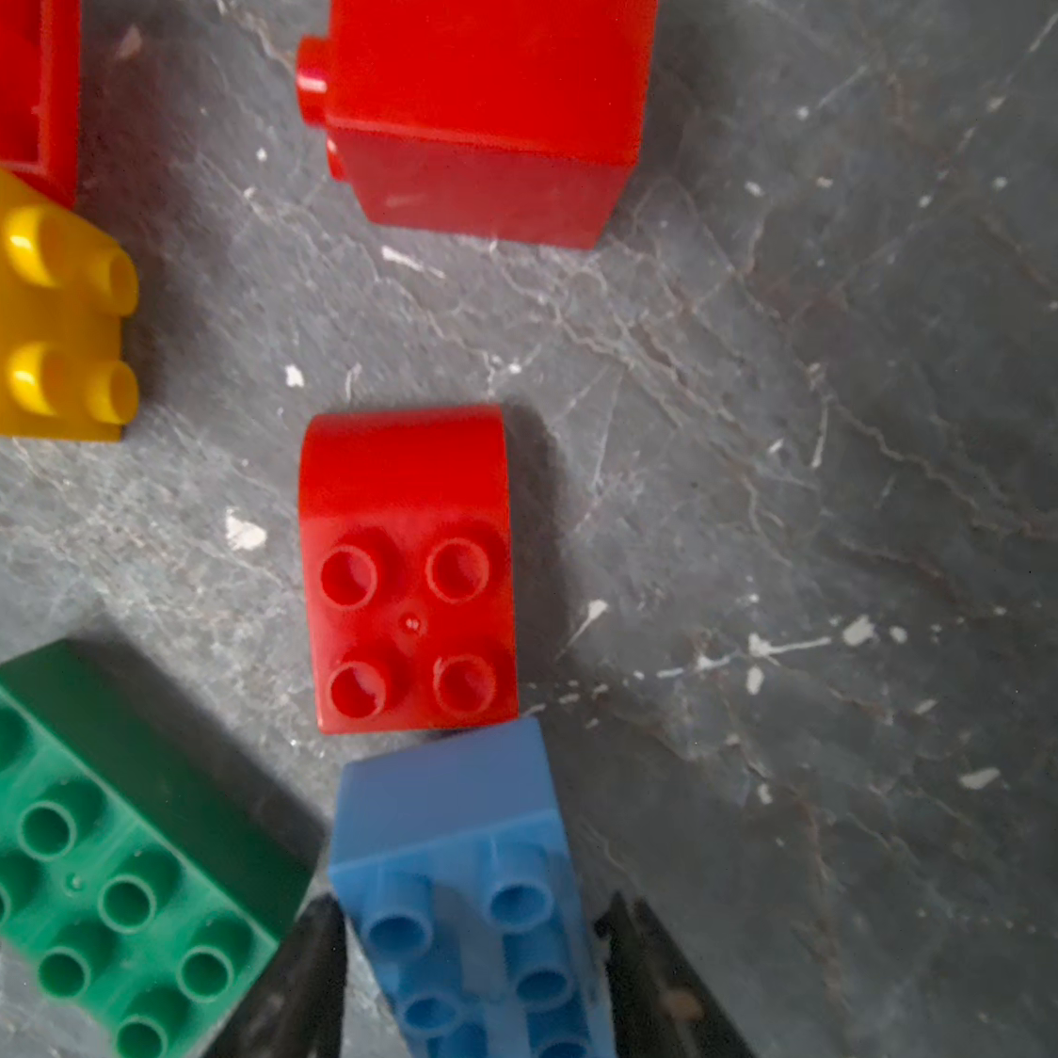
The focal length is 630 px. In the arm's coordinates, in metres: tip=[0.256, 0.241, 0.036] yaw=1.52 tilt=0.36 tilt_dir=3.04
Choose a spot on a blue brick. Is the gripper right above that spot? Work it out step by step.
Blue brick: pixel (465, 910)
Where the gripper would land: (489, 926)
Gap right in the image ≈ -0.003 m
Gap up in the image ≈ 0.009 m
Image right, in the arm's axes = (cos(yaw), sin(yaw)) = (cos(1.52), sin(1.52)) = (0.051, 0.999)
Image up, in the arm's axes = (-sin(yaw), cos(yaw)) = (-0.999, 0.051)
Move = gap right * image right + gap up * image up = -0.003 * (0.051, 0.999) + 0.009 * (-0.999, 0.051) = (-0.009, -0.003) m
New position = tip + move = (0.256, 0.241) + (-0.009, -0.003) = (0.247, 0.238) m
Length of the move = sqrt((-0.009)^2 + (-0.003)^2) = 0.009 m
Lined up (within 0.02 m)? 0.009 < 0.02, so yes
